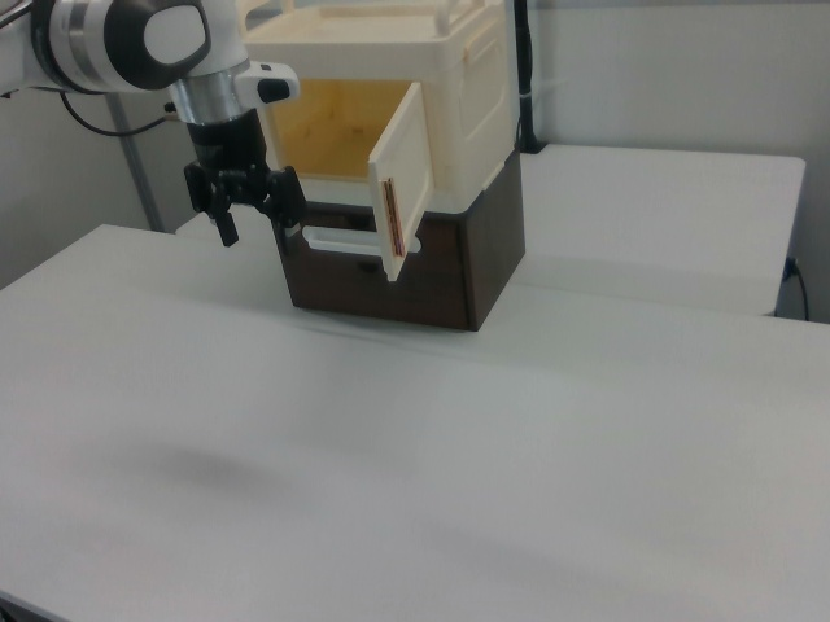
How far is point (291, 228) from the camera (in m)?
0.889
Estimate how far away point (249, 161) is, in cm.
84.4
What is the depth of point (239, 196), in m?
0.886
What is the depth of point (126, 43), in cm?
68.0
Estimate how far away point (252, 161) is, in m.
0.846
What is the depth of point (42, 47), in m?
0.717
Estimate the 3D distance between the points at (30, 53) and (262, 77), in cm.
21.4
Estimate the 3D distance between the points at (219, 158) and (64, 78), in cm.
16.6
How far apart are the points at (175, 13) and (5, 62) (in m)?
0.159
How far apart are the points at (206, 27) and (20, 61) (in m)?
0.171
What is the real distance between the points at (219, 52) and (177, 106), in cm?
7.8
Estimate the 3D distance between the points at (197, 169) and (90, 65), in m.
0.215
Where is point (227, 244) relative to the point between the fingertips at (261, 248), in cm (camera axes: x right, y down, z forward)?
-4.3, -0.6, 1.2
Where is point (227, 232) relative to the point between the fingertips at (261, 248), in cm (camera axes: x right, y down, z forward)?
-4.2, -1.9, 0.9
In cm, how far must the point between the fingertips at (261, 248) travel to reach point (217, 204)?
7.3
